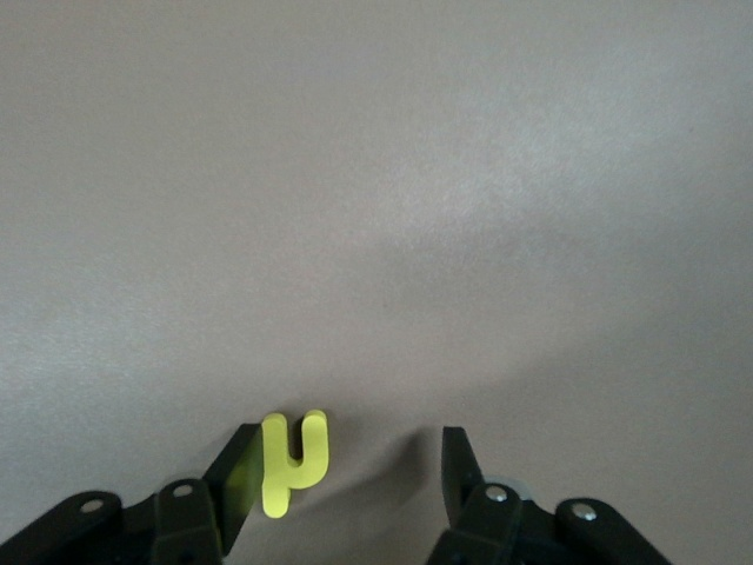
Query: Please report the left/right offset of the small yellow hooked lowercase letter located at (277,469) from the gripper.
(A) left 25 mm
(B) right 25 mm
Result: A
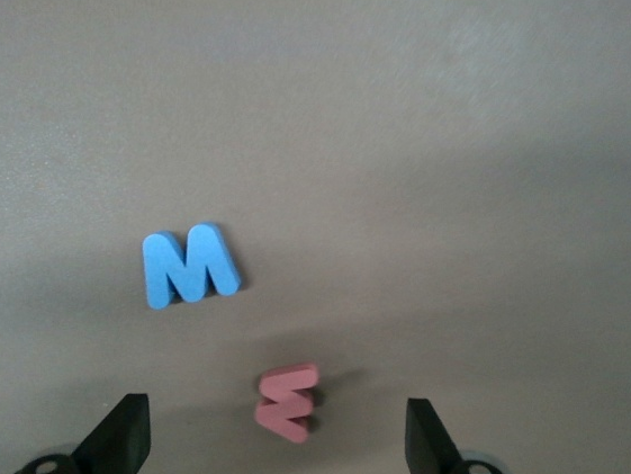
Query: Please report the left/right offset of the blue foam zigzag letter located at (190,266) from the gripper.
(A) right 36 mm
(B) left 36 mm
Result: B
